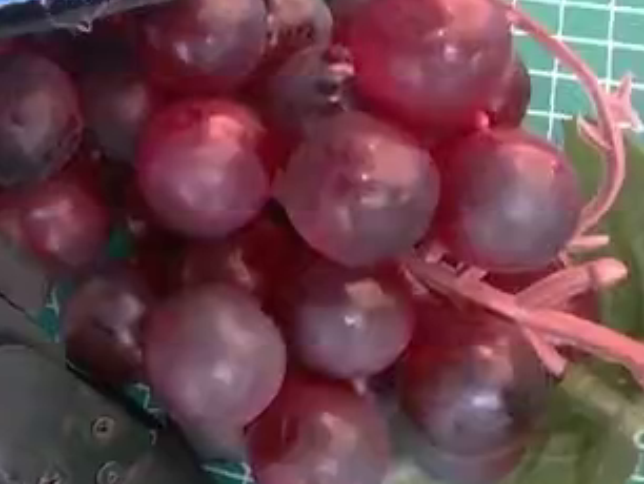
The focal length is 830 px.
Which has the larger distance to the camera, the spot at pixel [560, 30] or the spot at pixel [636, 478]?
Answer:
the spot at pixel [560, 30]
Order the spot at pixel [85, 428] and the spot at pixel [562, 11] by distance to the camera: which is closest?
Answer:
the spot at pixel [85, 428]
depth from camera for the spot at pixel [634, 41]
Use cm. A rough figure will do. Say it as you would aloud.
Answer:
sixteen centimetres
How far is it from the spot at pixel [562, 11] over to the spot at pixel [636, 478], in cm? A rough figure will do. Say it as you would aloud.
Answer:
nine centimetres
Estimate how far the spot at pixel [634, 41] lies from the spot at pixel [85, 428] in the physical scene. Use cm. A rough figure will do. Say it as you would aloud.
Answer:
thirteen centimetres
